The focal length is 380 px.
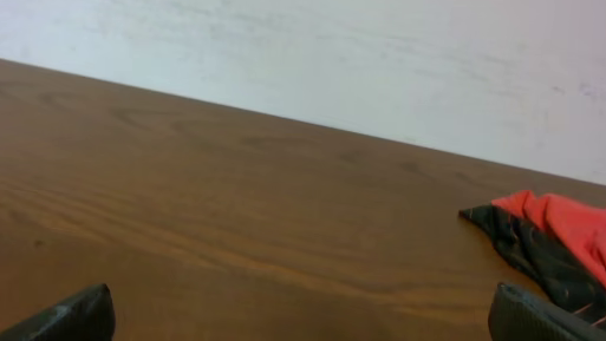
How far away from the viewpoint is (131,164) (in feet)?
1.43

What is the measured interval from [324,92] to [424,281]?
341 millimetres

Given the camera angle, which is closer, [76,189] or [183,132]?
[76,189]

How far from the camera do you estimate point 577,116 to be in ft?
1.86

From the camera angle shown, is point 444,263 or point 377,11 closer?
point 444,263

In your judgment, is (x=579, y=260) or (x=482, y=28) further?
(x=482, y=28)

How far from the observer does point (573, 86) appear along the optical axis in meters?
0.55

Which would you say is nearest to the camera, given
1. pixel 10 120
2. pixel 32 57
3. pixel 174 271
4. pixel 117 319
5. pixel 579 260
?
pixel 117 319

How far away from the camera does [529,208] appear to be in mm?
457

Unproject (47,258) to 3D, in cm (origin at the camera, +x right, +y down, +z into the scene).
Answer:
(-20.4, 7.1, 30.1)

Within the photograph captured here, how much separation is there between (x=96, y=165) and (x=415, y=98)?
444 millimetres

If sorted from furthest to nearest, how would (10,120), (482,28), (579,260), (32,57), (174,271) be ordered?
1. (32,57)
2. (482,28)
3. (10,120)
4. (579,260)
5. (174,271)

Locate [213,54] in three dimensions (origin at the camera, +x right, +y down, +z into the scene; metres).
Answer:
(-0.139, -0.179, 0.592)

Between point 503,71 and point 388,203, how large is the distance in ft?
0.91

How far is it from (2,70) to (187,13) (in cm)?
31.8

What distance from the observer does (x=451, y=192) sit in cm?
50.5

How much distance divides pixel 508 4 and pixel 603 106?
0.696 feet

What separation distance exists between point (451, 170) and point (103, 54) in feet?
1.89

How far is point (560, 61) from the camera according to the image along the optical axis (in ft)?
1.76

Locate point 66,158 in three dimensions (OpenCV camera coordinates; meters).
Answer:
(-0.265, -0.013, 0.425)

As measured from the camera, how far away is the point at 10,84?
566 millimetres

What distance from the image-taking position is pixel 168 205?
0.38m

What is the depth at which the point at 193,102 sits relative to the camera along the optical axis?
618 millimetres
